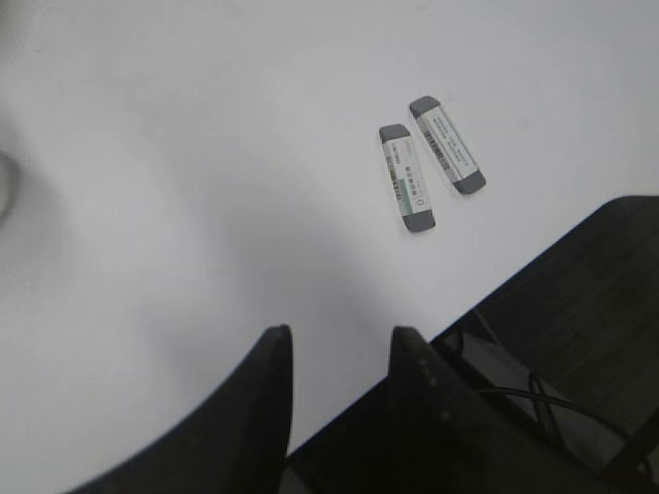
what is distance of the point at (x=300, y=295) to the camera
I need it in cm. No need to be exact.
About 27 cm.
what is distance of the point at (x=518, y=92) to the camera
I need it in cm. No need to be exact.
About 32 cm.
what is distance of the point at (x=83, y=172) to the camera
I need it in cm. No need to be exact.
About 26 cm.
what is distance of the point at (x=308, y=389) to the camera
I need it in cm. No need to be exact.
About 27 cm.
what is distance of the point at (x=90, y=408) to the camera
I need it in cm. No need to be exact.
About 25 cm.
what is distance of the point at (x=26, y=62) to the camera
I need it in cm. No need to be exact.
About 26 cm.
